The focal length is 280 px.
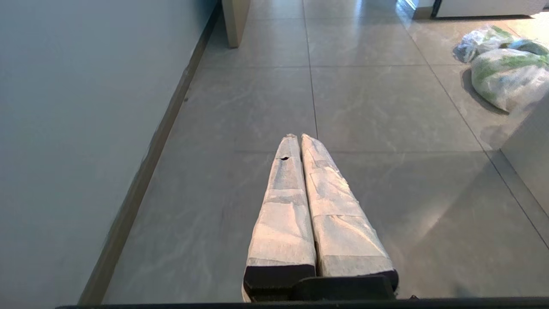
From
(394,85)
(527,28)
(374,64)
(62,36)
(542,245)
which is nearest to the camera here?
(62,36)

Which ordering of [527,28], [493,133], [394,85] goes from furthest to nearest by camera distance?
[527,28]
[394,85]
[493,133]

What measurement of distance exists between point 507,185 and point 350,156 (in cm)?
51.1

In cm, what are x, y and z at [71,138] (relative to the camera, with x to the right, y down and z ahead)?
(-45.4, -4.6, 62.8)

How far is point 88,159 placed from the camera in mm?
684

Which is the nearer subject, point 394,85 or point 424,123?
point 424,123

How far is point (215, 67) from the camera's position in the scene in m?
1.474

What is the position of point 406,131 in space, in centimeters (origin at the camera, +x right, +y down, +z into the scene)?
(52.6, -10.7, 109.4)

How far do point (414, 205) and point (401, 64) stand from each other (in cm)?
87.8

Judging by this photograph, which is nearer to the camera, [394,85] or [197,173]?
[197,173]

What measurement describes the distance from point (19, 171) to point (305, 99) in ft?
3.319

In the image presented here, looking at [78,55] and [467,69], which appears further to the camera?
[467,69]

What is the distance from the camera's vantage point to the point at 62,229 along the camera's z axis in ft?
1.988

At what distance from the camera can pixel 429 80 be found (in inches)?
52.01

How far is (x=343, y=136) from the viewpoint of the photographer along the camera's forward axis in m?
1.090

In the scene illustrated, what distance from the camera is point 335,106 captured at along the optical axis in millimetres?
1221

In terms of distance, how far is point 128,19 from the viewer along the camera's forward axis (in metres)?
0.844

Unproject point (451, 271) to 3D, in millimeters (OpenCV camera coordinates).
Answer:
(476, 299, 734)

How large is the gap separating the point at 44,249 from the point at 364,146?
96.9cm

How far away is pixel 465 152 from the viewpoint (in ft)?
3.308

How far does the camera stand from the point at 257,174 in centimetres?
98.3

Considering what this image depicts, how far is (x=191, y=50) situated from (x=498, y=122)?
142.4 centimetres

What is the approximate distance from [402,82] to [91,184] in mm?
1316
